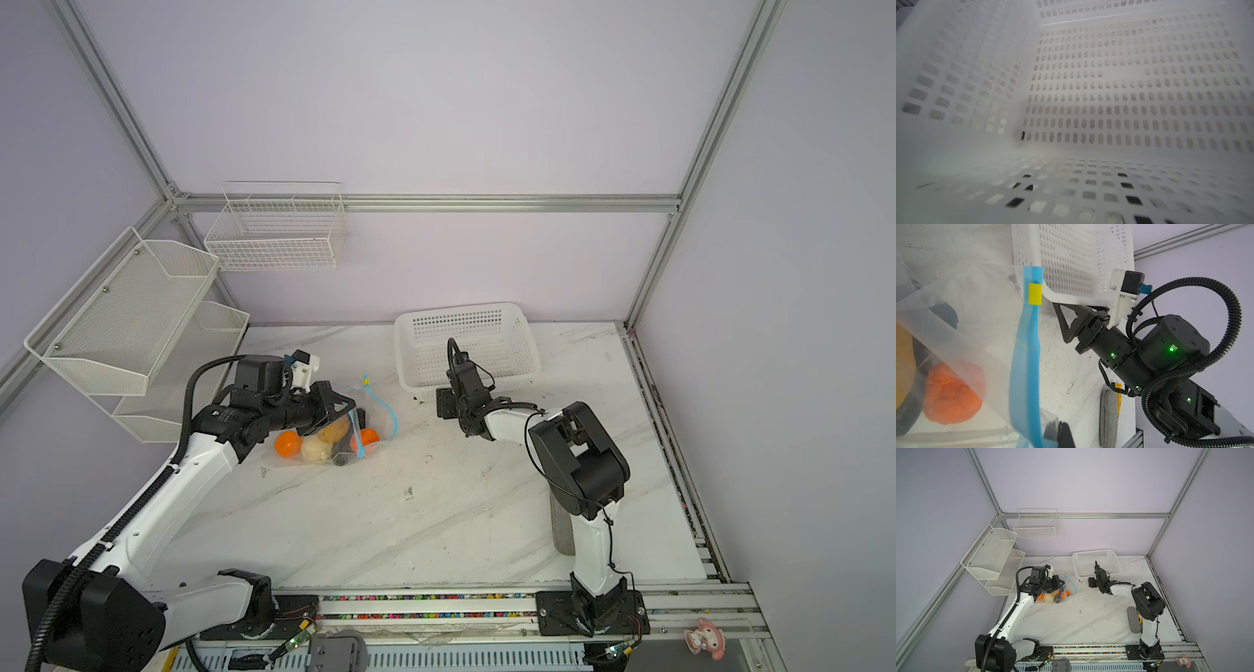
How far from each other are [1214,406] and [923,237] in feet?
1.521

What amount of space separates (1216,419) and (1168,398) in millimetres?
67

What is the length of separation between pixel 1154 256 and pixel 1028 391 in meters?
0.870

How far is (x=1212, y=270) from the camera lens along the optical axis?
680 mm

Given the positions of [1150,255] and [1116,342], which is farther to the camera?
[1150,255]

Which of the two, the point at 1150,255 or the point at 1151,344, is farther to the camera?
the point at 1150,255

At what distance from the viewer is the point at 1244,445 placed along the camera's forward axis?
0.825ft

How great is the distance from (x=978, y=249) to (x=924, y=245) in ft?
0.234

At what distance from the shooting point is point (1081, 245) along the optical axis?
486 mm

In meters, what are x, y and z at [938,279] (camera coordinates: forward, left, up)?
(0.221, 0.185, 0.071)

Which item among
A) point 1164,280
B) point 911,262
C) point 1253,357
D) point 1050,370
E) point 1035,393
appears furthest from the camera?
point 1164,280

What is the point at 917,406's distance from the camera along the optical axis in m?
0.183

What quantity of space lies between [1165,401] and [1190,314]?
1.883 ft

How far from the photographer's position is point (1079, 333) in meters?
0.299

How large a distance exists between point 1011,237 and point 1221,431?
0.422 metres

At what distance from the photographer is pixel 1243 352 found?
0.630 meters

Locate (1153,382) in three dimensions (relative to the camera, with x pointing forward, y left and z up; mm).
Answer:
(268, -111, -62)

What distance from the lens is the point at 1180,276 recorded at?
2.415 ft

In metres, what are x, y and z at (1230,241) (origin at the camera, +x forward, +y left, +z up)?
(0.655, -0.526, 0.303)

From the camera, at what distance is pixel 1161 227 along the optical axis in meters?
0.663

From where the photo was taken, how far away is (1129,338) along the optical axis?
0.310m

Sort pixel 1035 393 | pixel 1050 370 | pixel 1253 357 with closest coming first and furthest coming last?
pixel 1035 393
pixel 1050 370
pixel 1253 357

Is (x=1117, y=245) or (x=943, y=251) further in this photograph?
(x=1117, y=245)
